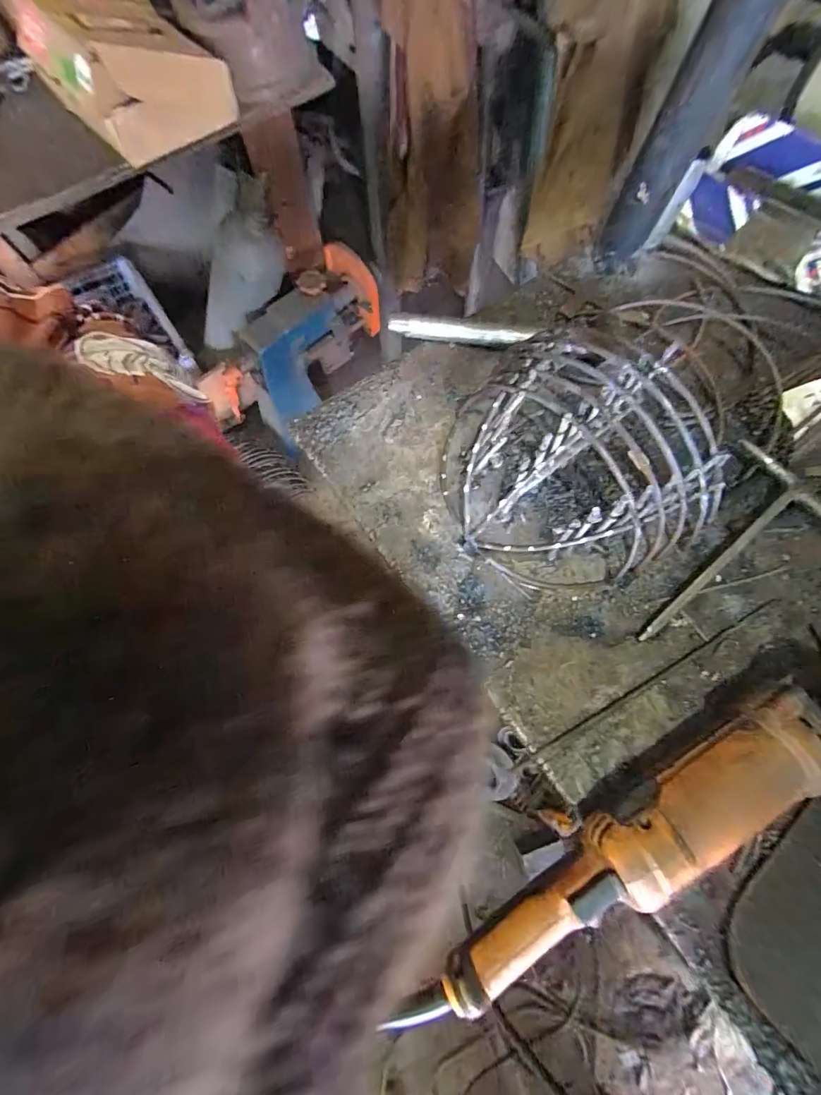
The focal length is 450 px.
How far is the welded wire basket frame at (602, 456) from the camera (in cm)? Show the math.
Endpoints: (443, 456), (728, 456)
Actual span ≈ 24.6 cm
Apparent span = 728 − 443 = 285 px
Depth = focal length × actual span / apparent span = 450 × 24.6 / 285 = 38.8 cm
